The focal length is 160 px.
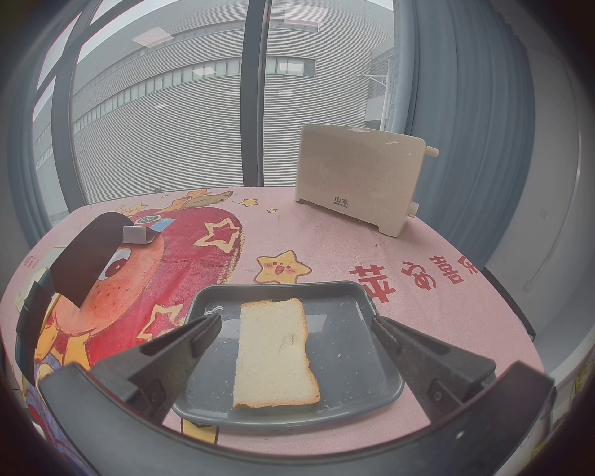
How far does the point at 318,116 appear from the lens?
576mm

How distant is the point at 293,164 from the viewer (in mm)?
683

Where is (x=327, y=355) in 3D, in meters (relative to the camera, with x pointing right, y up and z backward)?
(0.023, -0.086, -0.102)

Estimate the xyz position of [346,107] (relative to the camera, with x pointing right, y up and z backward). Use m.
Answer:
(0.215, 0.557, -0.550)

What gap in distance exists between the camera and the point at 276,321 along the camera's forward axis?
0.11 m

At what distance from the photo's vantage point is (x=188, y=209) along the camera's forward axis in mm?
294

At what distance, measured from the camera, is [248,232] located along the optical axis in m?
0.24

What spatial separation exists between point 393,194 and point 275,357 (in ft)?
0.83

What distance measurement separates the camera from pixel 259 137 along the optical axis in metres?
0.60

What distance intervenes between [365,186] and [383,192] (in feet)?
0.10

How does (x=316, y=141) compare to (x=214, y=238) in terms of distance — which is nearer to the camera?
(x=214, y=238)

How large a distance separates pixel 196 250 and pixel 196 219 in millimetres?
97

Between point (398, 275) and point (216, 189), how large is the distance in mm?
445

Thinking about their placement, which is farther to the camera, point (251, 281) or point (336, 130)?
point (336, 130)

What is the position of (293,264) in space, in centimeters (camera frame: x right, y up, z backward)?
(-0.3, -3.0, -18.6)

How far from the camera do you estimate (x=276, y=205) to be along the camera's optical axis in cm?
32.3

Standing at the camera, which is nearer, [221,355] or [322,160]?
[221,355]

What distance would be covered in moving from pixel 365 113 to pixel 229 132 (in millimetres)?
644

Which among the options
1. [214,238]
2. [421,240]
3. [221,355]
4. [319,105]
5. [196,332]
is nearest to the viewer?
[196,332]

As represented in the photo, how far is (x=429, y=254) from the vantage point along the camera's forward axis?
21.5cm

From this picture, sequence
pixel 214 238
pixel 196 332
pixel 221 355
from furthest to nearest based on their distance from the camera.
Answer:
pixel 214 238, pixel 221 355, pixel 196 332

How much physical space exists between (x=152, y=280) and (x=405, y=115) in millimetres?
815

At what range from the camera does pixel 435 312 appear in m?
0.13
